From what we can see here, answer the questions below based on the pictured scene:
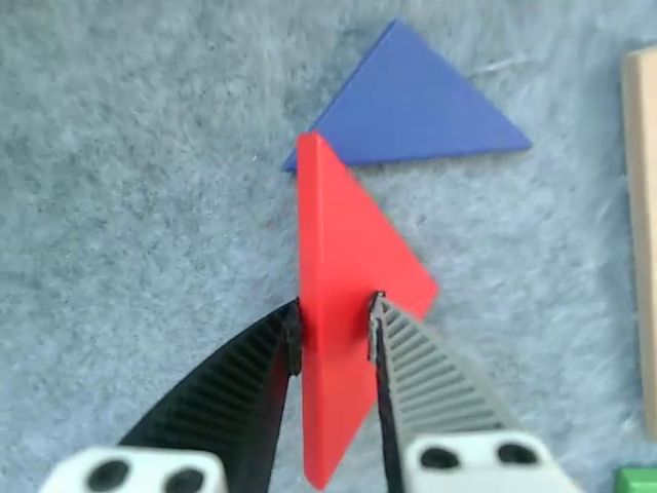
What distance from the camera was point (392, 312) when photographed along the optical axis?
4.61 inches

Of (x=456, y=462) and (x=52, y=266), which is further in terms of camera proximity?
(x=52, y=266)

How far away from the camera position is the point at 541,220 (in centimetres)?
13.7

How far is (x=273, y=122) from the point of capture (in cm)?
13.0

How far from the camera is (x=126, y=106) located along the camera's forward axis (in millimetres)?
130

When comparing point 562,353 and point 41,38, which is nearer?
point 41,38

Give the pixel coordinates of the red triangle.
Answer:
[344, 307]

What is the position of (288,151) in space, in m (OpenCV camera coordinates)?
(-0.011, -0.027, 0.133)

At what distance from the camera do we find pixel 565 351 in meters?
0.153

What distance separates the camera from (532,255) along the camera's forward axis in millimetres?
141

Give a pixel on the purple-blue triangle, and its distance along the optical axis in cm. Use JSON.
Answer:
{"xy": [416, 103], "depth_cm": 12.0}

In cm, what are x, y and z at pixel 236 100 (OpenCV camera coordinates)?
(-2.5, -4.0, 12.8)

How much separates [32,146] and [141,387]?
0.088m

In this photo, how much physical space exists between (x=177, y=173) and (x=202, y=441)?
82 millimetres

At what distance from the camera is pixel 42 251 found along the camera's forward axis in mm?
150

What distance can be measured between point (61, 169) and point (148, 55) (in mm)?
44

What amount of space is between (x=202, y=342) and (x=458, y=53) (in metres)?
0.119

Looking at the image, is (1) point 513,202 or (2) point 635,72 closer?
(2) point 635,72

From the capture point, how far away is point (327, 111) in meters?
0.123
